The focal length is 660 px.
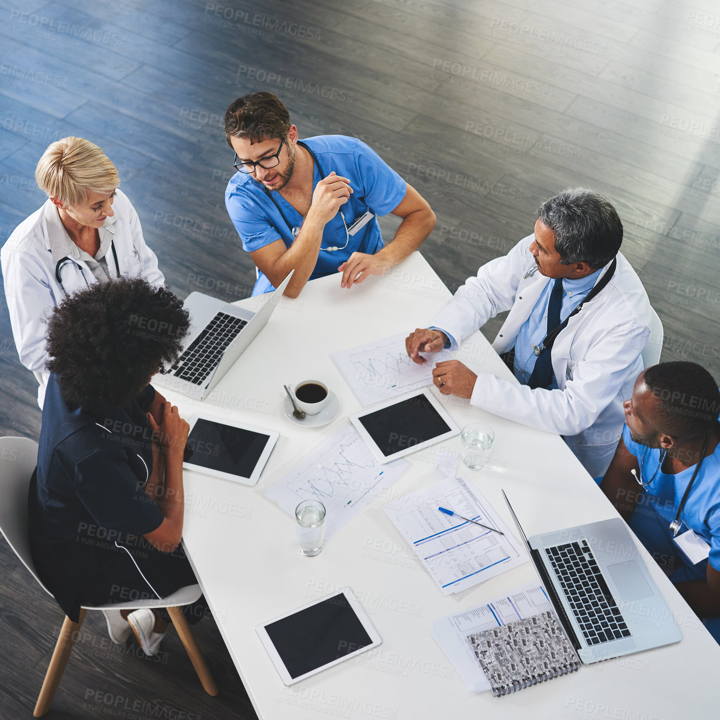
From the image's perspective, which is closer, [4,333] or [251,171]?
[251,171]

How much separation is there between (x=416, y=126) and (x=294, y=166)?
2370mm

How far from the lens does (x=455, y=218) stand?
4066 mm

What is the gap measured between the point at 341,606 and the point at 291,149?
1.62 meters

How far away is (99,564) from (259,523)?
1.64 ft

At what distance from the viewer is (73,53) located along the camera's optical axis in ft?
16.3

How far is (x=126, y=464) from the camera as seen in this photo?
164 cm

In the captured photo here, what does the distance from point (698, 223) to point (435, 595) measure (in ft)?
11.3

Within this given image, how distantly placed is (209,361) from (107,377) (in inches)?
24.4

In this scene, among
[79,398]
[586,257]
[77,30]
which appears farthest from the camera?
[77,30]

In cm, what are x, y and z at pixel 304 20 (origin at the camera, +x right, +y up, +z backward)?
(-45, 275, -537)

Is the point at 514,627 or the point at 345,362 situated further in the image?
the point at 345,362

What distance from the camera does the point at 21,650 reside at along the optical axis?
7.78 feet

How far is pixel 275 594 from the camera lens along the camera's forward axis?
1648 mm

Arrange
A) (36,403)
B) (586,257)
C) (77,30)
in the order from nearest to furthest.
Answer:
(586,257) → (36,403) → (77,30)

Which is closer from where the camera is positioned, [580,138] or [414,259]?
[414,259]

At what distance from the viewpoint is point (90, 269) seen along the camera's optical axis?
2.41 metres

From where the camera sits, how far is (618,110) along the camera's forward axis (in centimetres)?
481

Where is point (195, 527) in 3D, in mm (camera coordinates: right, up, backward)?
(-441, -449, -1772)

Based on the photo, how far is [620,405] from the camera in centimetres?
224

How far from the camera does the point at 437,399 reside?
6.89 feet

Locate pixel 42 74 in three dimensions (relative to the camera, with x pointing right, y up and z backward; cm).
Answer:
(-230, 207, -479)

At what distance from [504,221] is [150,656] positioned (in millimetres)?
3027
